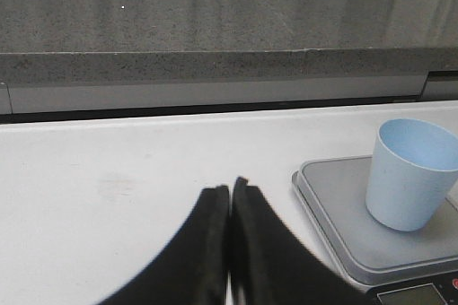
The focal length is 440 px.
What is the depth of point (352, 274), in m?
0.379
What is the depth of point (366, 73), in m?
0.634
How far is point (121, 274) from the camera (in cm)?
38.3
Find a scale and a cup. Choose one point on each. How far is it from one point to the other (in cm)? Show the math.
Scale: at (435, 274), depth ~ 38.3 cm
Cup: at (401, 182), depth ~ 37.1 cm
Offset across the image ~ 8.8 cm
Depth offset = 38.3 - 37.1 = 1.2 cm
Distance = sqrt(offset across the image**2 + depth offset**2) = sqrt(8.8**2 + 1.2**2) = 8.9 cm
